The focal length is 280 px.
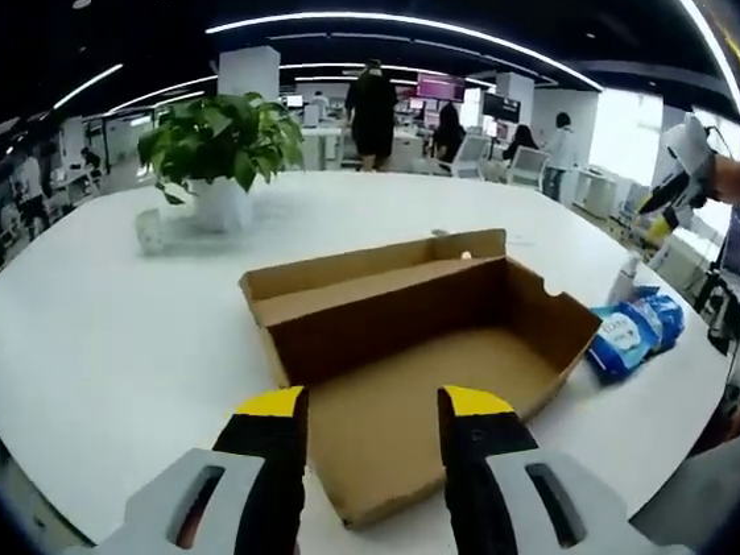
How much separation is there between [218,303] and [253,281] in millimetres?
74

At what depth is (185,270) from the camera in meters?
0.413

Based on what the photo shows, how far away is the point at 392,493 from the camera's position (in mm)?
168

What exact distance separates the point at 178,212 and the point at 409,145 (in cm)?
284.5

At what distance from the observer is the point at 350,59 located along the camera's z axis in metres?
4.871

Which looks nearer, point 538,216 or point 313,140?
point 538,216

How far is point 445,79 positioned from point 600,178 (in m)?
2.988

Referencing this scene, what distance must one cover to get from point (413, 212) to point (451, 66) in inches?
269.51

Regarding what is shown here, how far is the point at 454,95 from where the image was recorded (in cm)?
287.1

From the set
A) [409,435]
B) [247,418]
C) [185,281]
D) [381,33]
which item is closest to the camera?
[247,418]

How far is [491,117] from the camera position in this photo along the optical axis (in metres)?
3.283

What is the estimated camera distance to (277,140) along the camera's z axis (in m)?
0.502

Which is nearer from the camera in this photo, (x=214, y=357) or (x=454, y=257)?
(x=214, y=357)

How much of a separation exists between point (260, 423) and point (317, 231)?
1.651ft

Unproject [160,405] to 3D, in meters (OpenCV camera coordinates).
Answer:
(-0.218, 0.135, 0.206)

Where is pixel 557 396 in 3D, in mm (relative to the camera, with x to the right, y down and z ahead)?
(209, 136, 241)

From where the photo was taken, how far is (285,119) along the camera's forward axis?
526mm

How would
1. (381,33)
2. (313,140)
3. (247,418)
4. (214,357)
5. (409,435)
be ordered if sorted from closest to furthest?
(247,418) → (409,435) → (214,357) → (313,140) → (381,33)

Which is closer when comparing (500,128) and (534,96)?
(500,128)

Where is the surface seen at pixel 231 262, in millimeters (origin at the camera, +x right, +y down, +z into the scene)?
(-240, -24, 441)

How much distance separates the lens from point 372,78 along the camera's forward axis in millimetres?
2226

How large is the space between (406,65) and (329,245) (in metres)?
6.684

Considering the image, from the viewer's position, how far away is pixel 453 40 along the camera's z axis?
3.675 metres
